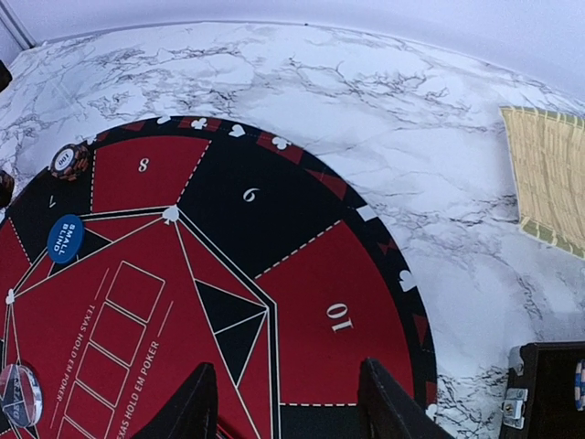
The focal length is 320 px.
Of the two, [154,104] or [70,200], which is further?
[154,104]

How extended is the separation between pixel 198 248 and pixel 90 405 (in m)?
0.160

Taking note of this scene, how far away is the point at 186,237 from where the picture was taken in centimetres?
23.6

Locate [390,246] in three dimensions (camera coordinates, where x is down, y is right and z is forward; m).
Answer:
(0.021, 0.076, 0.218)

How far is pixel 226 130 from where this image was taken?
27.7cm

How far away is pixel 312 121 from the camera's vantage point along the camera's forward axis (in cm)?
27.4

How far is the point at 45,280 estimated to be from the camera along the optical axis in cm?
23.2

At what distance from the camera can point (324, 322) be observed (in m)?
0.201

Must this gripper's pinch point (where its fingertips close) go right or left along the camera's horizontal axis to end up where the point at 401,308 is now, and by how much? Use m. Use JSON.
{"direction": "right", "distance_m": 0.079}

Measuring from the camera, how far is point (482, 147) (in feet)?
0.813

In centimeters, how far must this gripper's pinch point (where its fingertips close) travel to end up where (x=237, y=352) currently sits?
11.6

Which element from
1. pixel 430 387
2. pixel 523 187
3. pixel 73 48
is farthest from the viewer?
pixel 73 48

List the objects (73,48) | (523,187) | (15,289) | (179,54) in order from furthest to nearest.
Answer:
1. (73,48)
2. (179,54)
3. (15,289)
4. (523,187)

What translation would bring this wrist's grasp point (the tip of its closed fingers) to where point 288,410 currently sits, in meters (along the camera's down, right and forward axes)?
(0.073, 0.001, 0.086)

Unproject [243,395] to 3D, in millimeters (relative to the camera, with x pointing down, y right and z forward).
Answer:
(118, -27, 185)

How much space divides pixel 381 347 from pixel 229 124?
224 mm

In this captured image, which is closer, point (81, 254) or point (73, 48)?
point (81, 254)

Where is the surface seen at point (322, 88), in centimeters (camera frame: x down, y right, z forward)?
(-12.7, 3.7, 29.1)

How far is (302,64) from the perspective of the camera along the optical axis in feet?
1.013

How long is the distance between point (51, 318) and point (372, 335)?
0.266 metres

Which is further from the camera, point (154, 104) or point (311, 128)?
point (154, 104)

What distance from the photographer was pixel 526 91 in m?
0.275

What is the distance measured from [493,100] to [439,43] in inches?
3.98

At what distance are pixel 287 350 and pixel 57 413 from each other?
209mm

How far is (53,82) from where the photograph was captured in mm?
370

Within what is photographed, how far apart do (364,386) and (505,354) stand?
0.170m

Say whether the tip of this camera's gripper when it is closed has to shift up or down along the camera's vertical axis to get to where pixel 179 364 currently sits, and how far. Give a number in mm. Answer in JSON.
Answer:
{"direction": "down", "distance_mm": 51}
